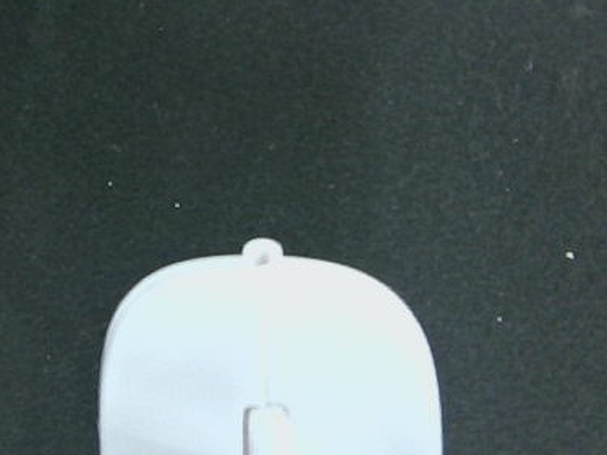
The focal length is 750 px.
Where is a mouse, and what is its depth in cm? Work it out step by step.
Pixel: (271, 374)
Opposite edges: (99, 369), (436, 369)
Apparent size = 436 - 99 = 337 px
Real size ~ 6.3 cm
Depth = focal length * real size / apparent size = 750 * 6.3 / 337 = 14.0 cm
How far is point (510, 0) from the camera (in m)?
0.193
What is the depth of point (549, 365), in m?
0.199
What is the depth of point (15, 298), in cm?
19.7
